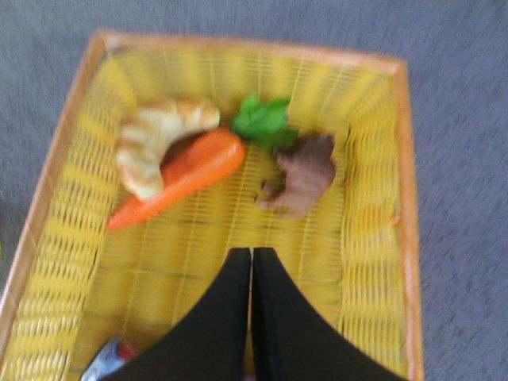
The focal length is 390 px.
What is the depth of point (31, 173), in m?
0.380
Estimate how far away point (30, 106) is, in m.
0.403
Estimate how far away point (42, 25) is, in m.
0.437
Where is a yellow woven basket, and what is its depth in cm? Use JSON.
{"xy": [85, 285], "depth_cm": 33.4}
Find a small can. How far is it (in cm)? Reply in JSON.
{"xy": [117, 351], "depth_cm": 28.9}
